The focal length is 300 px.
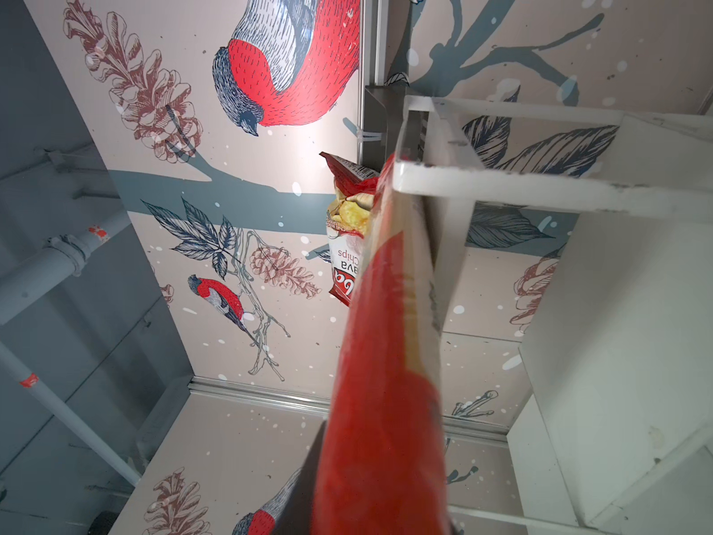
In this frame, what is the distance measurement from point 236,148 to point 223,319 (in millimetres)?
440

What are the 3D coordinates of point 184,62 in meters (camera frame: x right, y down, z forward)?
(-0.266, -0.297, 0.467)

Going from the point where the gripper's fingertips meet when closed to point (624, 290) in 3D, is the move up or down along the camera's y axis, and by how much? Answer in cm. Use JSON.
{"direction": "up", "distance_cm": 3.1}

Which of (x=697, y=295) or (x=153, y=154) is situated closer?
(x=697, y=295)

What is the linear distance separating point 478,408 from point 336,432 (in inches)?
35.27

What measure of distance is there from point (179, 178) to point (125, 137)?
0.108 metres

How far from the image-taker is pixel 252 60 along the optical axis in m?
0.448

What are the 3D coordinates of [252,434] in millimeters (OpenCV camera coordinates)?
(-293, 440, 863)

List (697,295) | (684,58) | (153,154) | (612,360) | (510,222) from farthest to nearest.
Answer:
(153,154)
(510,222)
(684,58)
(612,360)
(697,295)

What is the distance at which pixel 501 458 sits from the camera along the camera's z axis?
82.2 centimetres

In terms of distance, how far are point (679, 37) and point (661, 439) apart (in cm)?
43.4

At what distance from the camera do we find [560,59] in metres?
0.382

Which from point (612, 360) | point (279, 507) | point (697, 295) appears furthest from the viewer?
point (279, 507)

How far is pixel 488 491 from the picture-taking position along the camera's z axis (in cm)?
76.5

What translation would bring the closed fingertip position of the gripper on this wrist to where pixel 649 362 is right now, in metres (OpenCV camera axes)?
(0.211, 0.015, 0.118)

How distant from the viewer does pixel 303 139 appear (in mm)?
503

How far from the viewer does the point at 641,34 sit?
1.155ft

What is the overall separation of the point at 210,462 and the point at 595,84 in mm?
1087

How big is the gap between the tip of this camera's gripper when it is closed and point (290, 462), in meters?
0.858

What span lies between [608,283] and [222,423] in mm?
960

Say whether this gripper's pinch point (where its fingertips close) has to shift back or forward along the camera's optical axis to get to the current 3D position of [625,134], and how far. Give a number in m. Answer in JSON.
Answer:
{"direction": "forward", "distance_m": 0.161}

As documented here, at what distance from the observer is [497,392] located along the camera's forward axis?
0.775 meters

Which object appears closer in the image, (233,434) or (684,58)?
(684,58)

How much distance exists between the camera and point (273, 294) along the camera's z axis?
0.721 m

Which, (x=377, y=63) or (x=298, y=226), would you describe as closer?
(x=377, y=63)

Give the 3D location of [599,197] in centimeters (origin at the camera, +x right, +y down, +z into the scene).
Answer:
(9.3, -2.5, 11.3)

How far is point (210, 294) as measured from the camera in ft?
2.475
